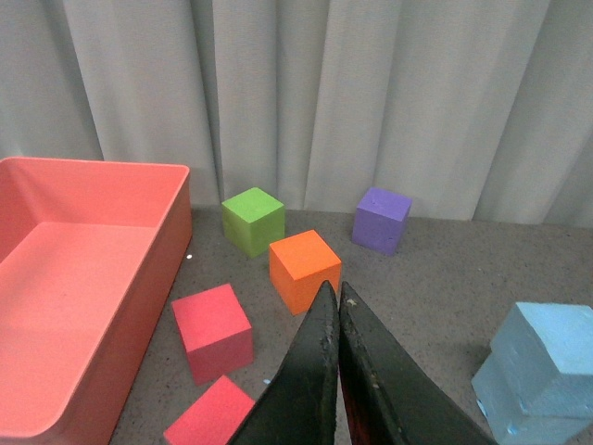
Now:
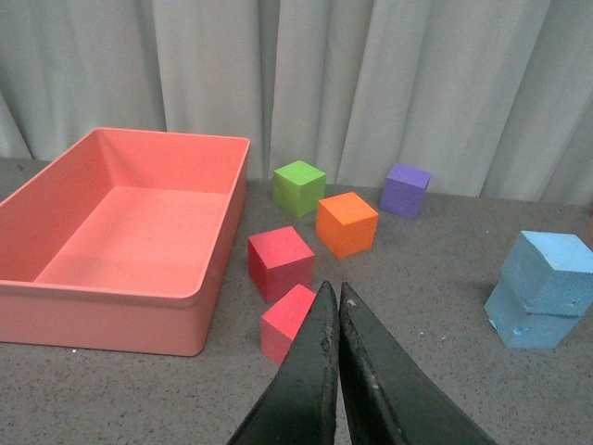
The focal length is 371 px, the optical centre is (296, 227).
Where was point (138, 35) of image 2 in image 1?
[51, 43]
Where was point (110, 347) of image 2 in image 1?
out of view
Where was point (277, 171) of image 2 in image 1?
[226, 202]
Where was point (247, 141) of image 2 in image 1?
[186, 168]
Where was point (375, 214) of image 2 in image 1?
[337, 262]
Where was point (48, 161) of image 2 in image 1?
out of view
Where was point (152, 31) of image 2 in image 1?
[69, 38]
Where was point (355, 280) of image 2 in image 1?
hidden
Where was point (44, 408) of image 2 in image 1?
out of view
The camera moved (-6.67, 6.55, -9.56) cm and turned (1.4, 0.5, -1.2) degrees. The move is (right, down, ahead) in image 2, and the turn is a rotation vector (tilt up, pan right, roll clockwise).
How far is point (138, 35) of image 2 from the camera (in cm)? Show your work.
Same point in image 1: (51, 43)
Lens distortion: small
Without the rotation = (51, 43) rotated by (-1.4, -0.5, 1.2) degrees = (53, 48)
Shift in x = 53 - 138 = -85 px
Pixels from centre = 53 - 296 = -243 px
Depth = (focal length * move right - pixels from centre * move ahead) / shift = (371 * (-6.67) - (-243) * (-9.56)) / (-85) = (-2474.57 - 2323.08) / (-85) = -4797.65 / (-85) = 56.4 cm
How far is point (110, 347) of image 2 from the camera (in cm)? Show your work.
Same point in image 1: out of view, so can't triangulate
Depth ≈ 36.4 cm
